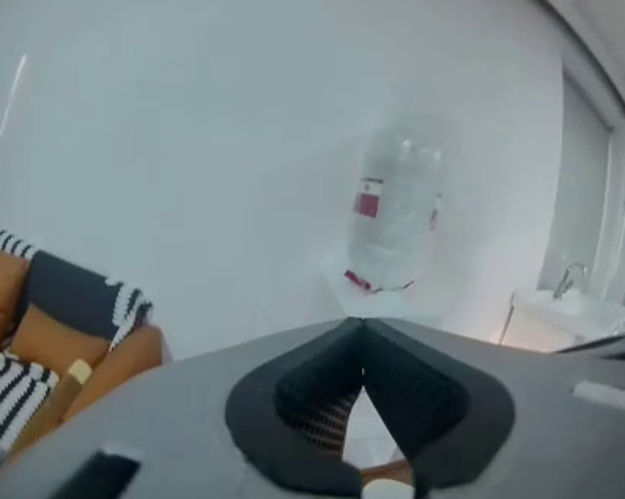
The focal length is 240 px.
**Of the surface at column 514, row 180 and the surface at column 421, row 161, which lies nearer to the camera?**
surface at column 421, row 161

**The surface at column 224, row 285 is how far from the camera, in centimeters?**
80.1

**Is it the surface at column 498, row 257 or the surface at column 153, row 306 that's closer to the camera?**
surface at column 153, row 306

**Give me the depth of the surface at column 506, row 158. (Unit: centimeters)**
82.3

**What's the distance to the surface at column 191, row 233 from the camera position, in centimeters?**
75.2

